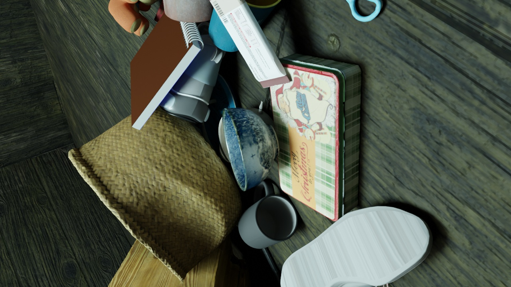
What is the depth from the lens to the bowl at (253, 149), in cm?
50.2
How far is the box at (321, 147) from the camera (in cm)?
47.4
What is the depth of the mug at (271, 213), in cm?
64.6
